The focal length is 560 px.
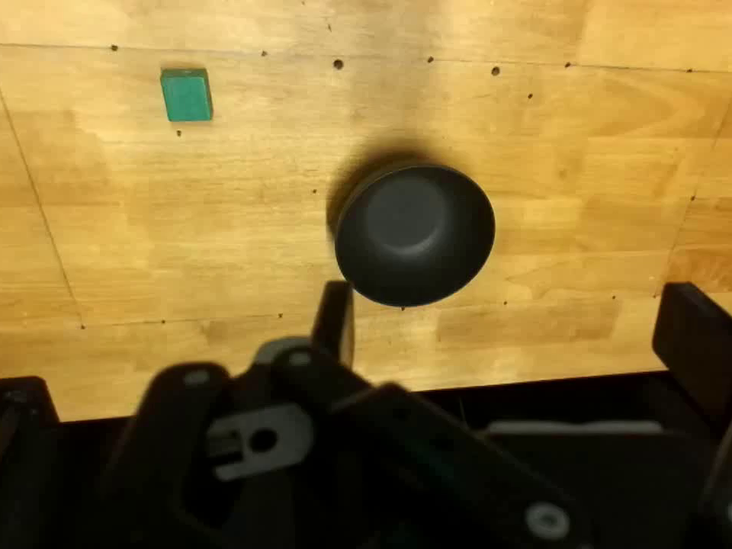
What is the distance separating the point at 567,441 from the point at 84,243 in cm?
51.0

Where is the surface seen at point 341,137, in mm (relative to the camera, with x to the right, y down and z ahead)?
(-21, -118, 487)

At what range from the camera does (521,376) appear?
25.97 inches

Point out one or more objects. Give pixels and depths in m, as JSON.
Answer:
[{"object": "black bowl", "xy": [414, 236], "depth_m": 0.534}, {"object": "green block", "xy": [187, 96], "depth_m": 0.444}]

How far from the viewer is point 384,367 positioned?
627 mm

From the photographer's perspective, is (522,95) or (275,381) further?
(522,95)

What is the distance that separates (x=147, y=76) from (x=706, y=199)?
53.8 centimetres

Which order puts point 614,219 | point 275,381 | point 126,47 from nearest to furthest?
1. point 275,381
2. point 126,47
3. point 614,219

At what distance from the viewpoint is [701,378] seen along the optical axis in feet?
0.43

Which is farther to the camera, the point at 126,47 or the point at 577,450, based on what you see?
the point at 126,47

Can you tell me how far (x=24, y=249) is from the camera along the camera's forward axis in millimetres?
513

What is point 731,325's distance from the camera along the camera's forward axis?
0.412 feet

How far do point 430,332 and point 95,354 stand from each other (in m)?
0.34

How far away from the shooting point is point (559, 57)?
1.539ft

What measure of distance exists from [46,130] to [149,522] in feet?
1.54

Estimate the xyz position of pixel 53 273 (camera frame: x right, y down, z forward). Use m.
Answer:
(-0.280, -0.001, 0.527)

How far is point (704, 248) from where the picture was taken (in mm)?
589

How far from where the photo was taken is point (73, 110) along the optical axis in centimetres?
45.7
